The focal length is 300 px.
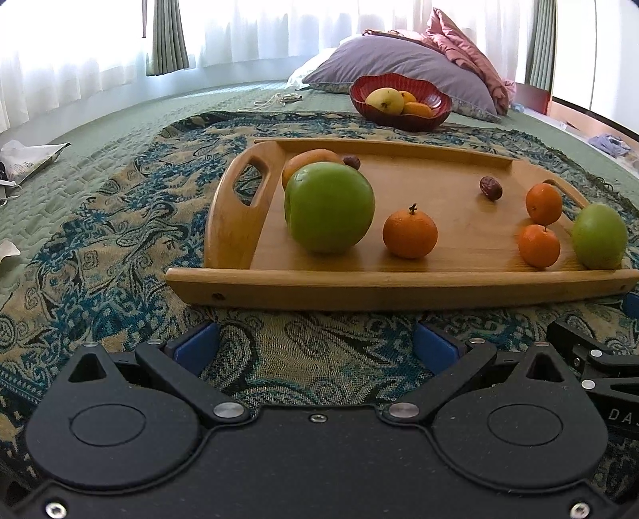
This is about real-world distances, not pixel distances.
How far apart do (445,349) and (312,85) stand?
1043mm

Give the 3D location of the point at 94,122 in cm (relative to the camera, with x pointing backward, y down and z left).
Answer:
(-91.4, -55.1, 95.7)

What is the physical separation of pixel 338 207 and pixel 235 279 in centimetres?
6.8

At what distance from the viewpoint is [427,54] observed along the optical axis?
82.3 cm

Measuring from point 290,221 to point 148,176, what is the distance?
0.877 feet

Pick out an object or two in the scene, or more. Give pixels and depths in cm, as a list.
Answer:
- wooden tray (399, 286): 14.6 cm

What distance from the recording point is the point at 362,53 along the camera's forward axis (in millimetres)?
860

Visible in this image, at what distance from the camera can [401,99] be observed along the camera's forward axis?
0.505m

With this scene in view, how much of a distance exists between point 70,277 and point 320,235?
20.0 centimetres

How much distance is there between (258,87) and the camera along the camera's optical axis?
1.176 metres

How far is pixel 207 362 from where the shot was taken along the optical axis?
0.118 metres

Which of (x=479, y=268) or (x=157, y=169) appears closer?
(x=479, y=268)

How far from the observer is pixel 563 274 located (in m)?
0.146

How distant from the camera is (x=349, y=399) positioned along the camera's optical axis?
0.395ft

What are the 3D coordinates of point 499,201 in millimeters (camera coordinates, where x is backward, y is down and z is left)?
(-262, -52, -186)

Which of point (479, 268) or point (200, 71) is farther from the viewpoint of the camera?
point (200, 71)

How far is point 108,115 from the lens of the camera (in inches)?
40.89
